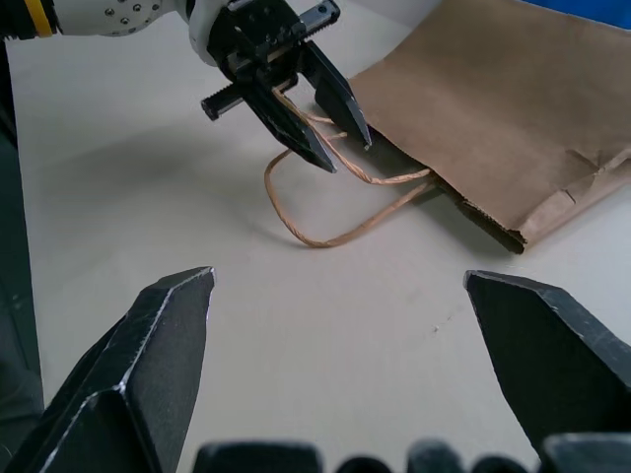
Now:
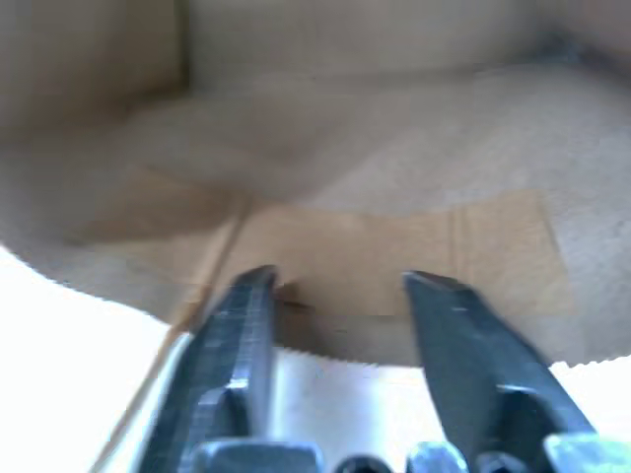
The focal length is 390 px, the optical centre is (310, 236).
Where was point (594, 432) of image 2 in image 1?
on the gripper
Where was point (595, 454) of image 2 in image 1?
on the gripper
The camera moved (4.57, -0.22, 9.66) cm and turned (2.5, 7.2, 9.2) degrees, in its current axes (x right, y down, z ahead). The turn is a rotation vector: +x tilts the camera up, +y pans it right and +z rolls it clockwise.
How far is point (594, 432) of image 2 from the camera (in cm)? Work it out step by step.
Same point in image 1: it moves with the camera, so can't triangulate
Depth by eye ≈ 5.8 cm
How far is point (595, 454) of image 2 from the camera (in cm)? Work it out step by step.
Same point in image 1: it moves with the camera, so can't triangulate
Depth by eye ≈ 5.5 cm
